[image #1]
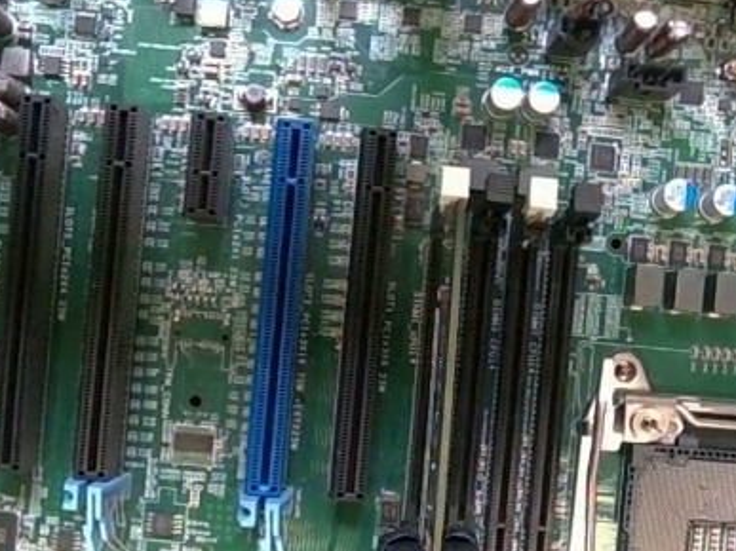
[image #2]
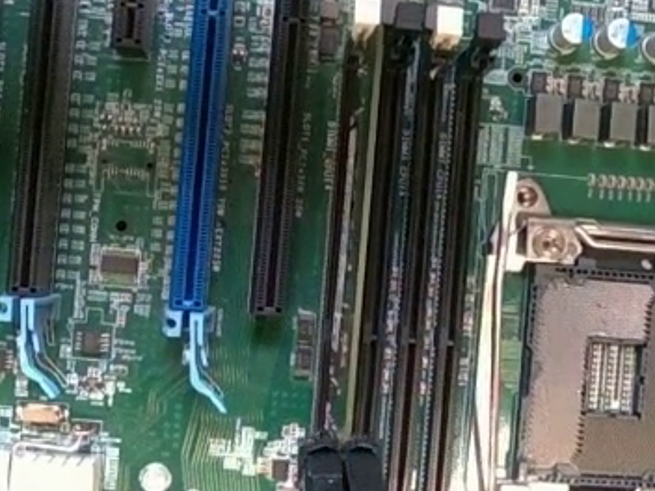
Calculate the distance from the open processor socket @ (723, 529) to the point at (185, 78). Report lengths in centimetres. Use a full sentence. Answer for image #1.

The real-world distance between the open processor socket @ (723, 529) and the point at (185, 78) is approximately 17.9 cm.

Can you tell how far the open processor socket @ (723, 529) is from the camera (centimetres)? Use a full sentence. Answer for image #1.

The photo places the open processor socket @ (723, 529) at a depth of 18.7 cm.

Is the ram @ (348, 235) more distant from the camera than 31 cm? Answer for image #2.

no

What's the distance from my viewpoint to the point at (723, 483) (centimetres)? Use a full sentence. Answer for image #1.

The depth of the point at (723, 483) is 18.8 cm.

